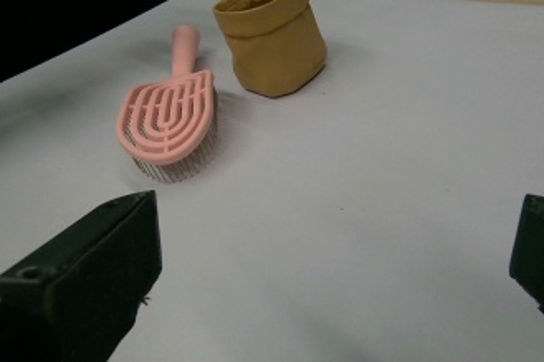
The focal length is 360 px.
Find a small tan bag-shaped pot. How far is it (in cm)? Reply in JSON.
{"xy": [276, 43], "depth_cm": 28.0}
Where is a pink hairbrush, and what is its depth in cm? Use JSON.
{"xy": [166, 123], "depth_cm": 26.2}
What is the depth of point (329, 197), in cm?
22.0
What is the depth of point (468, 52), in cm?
29.9
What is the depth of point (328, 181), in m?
0.230
